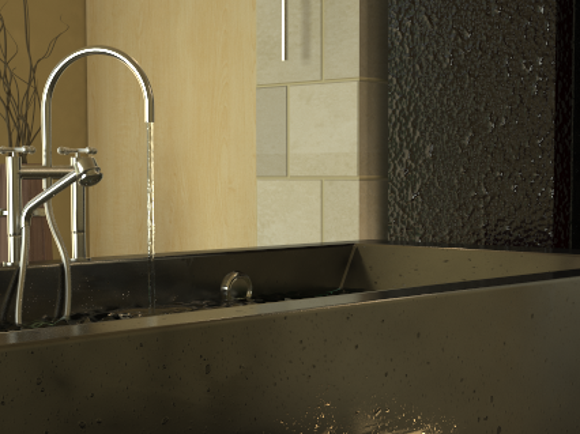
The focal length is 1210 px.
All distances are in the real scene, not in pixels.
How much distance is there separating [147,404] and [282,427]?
25cm

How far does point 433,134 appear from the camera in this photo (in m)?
3.61

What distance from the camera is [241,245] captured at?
183 inches

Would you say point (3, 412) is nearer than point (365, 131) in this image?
Yes

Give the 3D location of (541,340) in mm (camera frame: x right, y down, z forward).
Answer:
(442, 219, 2128)

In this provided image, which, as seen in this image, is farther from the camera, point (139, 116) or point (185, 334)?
point (139, 116)

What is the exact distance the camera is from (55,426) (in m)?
1.39

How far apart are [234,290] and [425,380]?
1086 mm

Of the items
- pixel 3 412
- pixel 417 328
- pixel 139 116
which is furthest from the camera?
pixel 139 116

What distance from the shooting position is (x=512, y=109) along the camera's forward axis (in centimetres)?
342

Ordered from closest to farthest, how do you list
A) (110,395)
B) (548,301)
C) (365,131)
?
(110,395) → (548,301) → (365,131)

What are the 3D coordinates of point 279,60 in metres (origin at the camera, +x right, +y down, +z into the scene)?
(-0.03, -0.52, 4.03)

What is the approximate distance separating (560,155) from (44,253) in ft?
6.08

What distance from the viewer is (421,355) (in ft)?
6.17

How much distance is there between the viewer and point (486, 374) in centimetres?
201

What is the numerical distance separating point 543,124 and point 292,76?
0.96 metres

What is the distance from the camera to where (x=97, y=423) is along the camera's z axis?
1432 millimetres

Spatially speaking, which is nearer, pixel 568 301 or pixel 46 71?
pixel 568 301

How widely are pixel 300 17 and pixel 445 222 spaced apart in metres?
0.87

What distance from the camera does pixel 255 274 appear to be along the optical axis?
2979 mm

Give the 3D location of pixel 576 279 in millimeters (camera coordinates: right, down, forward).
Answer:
(522, 115, 2206)

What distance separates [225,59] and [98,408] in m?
3.36

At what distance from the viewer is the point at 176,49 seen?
489cm
